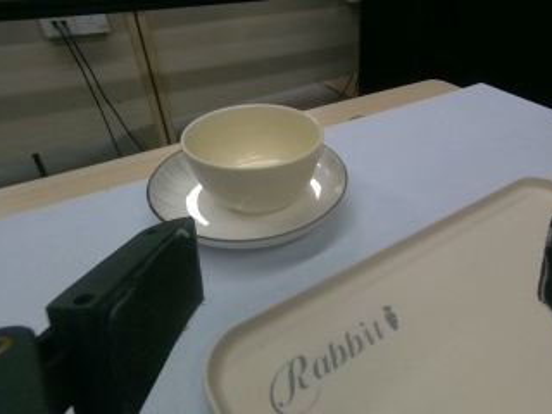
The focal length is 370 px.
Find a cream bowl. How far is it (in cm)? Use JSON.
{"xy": [250, 144], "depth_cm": 38.5}
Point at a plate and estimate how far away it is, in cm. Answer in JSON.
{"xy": [230, 228], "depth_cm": 32.4}
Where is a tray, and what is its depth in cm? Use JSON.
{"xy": [423, 333], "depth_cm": 25.0}
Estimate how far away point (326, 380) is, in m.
0.223
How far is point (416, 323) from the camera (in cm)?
25.6
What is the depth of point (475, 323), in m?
0.258
